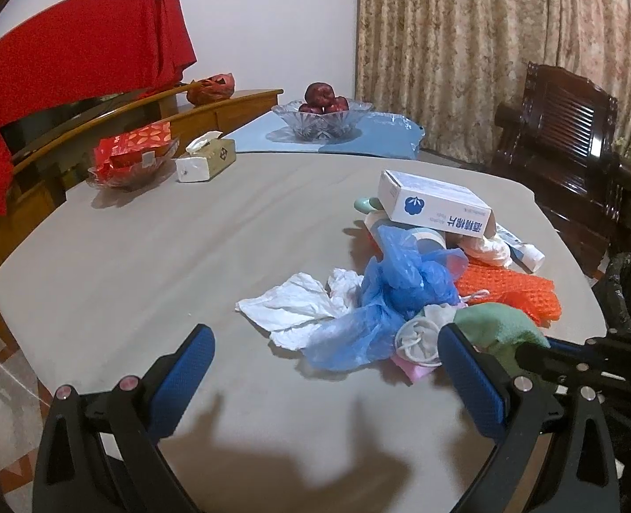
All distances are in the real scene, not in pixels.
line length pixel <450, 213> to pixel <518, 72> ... 204.8 cm
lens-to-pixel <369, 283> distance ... 20.8 cm
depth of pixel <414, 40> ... 160.5 cm
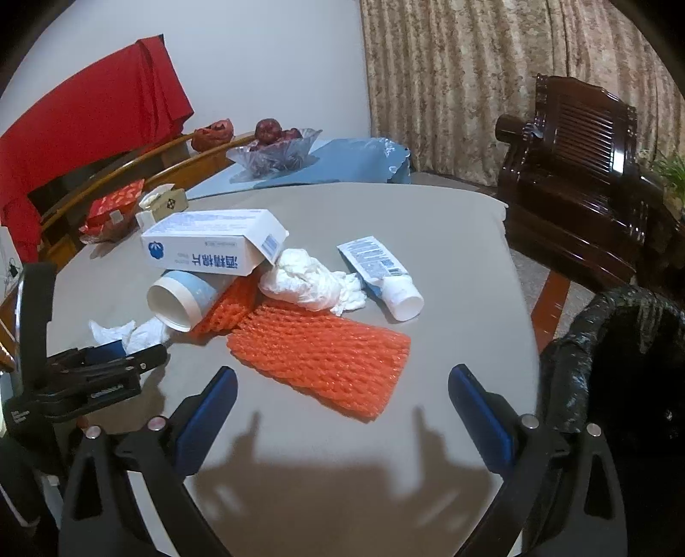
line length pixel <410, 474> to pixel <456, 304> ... 14.4 cm
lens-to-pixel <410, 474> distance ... 11.8 cm
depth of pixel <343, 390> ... 14.6 cm
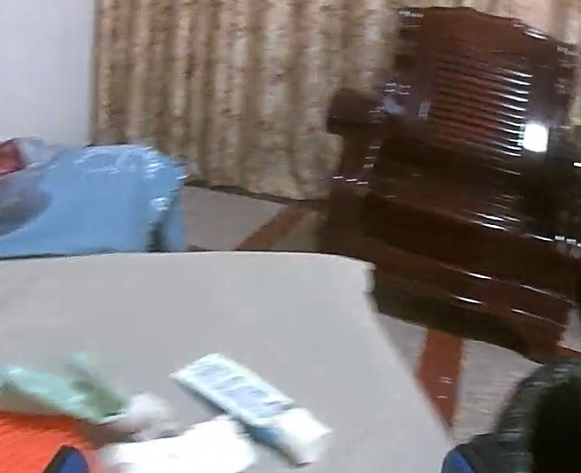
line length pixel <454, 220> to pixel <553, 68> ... 87.6 cm
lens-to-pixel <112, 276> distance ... 50.2 cm
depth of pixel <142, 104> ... 239.2 cm
